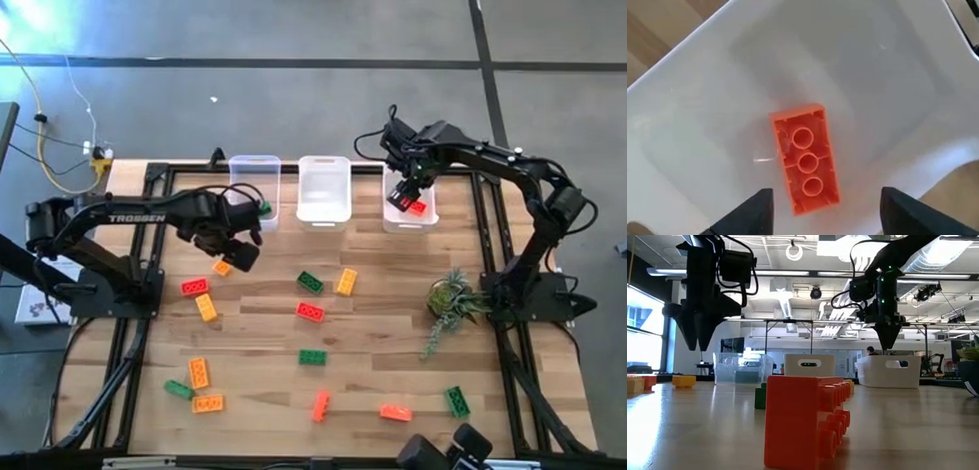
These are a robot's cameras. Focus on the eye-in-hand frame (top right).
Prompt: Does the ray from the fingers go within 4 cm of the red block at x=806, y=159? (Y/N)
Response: Y

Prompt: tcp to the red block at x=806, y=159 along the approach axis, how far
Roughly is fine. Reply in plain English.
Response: Counting only the direction the gripper points, the red block at x=806, y=159 is ahead of the jaw tips by 8 cm.

